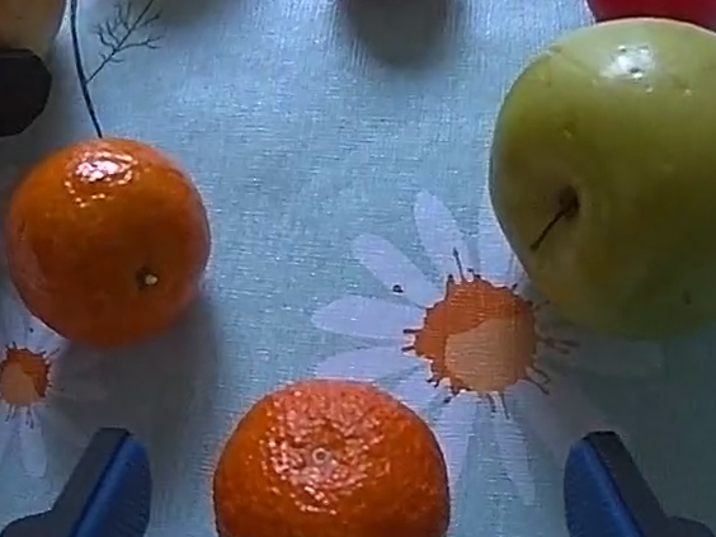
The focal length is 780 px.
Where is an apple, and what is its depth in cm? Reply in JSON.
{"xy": [649, 165], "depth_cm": 10.7}
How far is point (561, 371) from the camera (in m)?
0.14
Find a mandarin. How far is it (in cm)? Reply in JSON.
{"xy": [331, 480], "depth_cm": 10.4}
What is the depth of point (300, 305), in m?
0.15
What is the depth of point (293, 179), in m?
0.16
